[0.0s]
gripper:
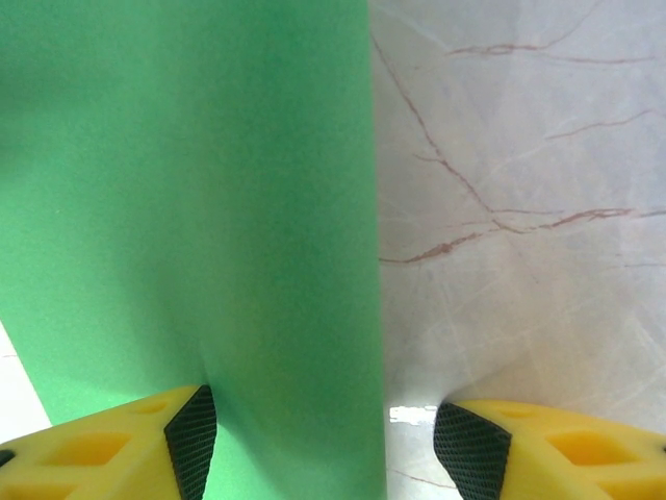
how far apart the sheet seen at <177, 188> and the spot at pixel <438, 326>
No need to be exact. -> Approximately 54 millimeters.
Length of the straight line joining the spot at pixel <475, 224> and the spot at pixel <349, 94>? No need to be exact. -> Straight line: 29 millimeters.
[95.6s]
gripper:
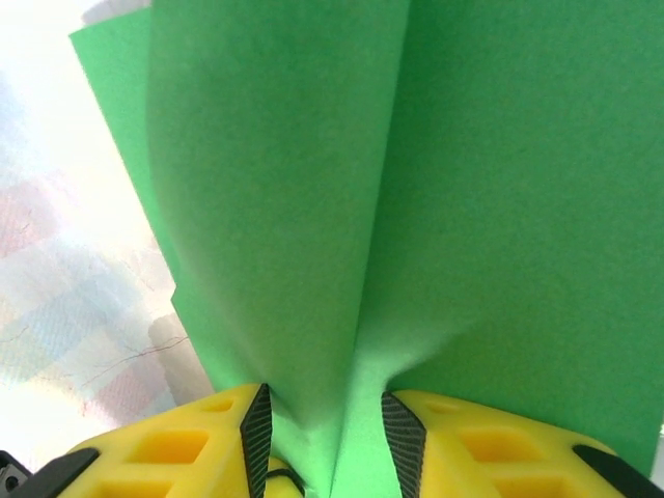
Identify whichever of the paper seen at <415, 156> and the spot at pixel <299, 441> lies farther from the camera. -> The spot at pixel <299, 441> lies farther out.
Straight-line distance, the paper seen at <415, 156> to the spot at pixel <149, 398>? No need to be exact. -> About 136 millimeters apart.
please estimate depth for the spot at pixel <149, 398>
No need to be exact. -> The camera is 148 millimeters from the spot at pixel <149, 398>.
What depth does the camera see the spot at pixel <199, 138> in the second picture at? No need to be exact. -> Its depth is about 75 millimeters.
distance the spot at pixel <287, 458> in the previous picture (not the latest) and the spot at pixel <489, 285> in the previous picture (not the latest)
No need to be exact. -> About 62 millimeters.
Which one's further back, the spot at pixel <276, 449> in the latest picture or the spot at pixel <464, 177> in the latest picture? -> The spot at pixel <276, 449> in the latest picture, it's more distant.
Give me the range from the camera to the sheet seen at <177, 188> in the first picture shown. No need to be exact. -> I'd say 72 millimeters.
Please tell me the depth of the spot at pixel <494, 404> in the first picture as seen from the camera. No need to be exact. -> Close to 79 millimeters.
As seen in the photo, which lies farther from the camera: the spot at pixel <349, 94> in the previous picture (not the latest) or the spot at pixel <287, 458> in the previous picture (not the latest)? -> The spot at pixel <287, 458> in the previous picture (not the latest) sits farther back.
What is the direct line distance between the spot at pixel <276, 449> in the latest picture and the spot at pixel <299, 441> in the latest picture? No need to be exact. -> About 13 millimeters apart.
